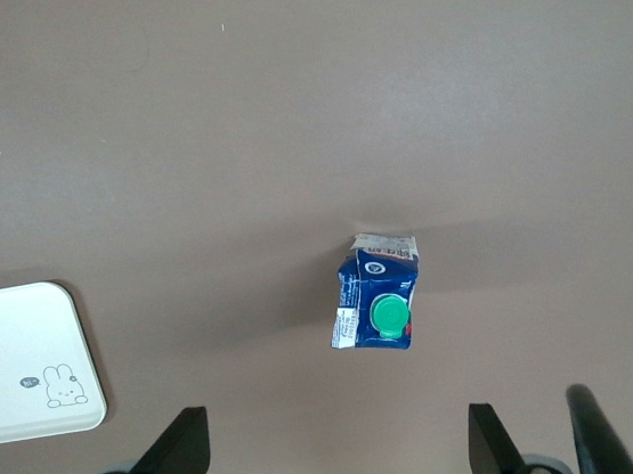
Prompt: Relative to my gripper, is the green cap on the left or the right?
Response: Right.

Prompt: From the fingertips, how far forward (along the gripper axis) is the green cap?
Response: ~20.1 centimeters.

